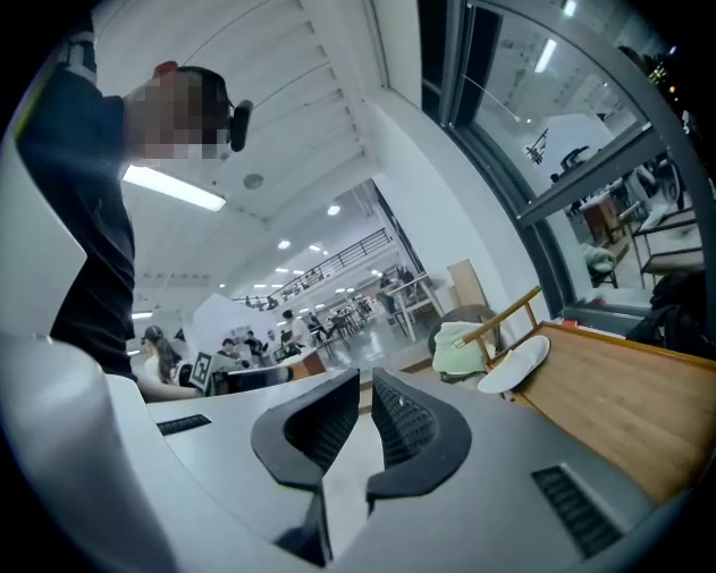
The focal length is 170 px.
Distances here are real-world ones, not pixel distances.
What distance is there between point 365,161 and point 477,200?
6.262 feet

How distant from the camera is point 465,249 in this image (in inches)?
42.25

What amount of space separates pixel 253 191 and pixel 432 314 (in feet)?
10.064

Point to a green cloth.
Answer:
(454, 351)

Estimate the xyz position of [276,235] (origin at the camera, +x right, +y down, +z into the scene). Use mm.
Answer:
(-1319, -820, 2565)

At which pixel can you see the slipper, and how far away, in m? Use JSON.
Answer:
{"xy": [516, 362], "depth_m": 0.348}

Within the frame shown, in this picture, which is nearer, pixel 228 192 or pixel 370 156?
pixel 228 192

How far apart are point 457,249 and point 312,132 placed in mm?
1877

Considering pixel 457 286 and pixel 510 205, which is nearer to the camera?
pixel 510 205

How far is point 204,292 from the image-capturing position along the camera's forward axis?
9.880ft

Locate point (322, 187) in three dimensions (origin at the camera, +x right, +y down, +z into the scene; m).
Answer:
(-0.518, -1.430, 2.263)

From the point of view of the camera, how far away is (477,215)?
31.88 inches

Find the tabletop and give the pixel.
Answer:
[629,399]

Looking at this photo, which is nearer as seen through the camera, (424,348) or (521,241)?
(521,241)

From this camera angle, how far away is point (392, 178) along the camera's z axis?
6.365 feet

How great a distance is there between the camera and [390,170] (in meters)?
1.777

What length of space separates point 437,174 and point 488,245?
1.728ft

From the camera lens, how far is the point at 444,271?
6.398 feet

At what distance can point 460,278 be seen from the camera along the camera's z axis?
4.819ft

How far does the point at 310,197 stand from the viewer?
231.9cm
